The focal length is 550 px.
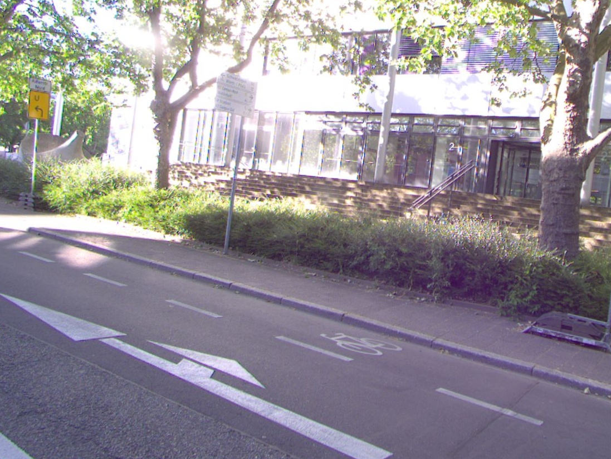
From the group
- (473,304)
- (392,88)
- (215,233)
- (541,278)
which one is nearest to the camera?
(541,278)

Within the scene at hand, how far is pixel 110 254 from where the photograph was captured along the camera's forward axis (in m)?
11.1

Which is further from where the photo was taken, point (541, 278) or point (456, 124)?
point (456, 124)

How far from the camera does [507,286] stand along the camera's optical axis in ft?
26.9

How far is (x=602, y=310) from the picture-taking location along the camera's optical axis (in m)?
7.20

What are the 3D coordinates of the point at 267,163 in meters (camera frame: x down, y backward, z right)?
(-3.97, -34.75, -2.28)

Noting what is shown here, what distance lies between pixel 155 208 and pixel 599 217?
11.7 m

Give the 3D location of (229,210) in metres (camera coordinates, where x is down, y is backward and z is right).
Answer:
(-0.43, -12.93, -1.68)

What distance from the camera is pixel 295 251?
10815mm

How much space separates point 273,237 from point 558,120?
230 inches

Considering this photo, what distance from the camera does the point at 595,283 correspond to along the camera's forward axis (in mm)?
7832

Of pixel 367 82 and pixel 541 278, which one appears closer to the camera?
pixel 541 278

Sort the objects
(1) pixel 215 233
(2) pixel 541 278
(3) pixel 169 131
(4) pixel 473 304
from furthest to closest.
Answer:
1. (3) pixel 169 131
2. (1) pixel 215 233
3. (4) pixel 473 304
4. (2) pixel 541 278

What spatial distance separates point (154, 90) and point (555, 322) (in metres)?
11.2

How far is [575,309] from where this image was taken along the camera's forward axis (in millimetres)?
7458

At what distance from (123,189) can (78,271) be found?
7152mm

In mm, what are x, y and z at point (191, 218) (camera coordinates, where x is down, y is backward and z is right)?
(-243, -12888, -2495)

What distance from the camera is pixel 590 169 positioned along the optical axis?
7930mm

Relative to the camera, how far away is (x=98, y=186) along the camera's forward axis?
51.9 feet

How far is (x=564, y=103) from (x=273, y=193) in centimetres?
1404

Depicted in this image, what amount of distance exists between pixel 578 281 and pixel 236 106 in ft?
23.7

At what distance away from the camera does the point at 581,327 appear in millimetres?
6734

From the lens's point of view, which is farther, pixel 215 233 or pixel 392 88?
pixel 392 88
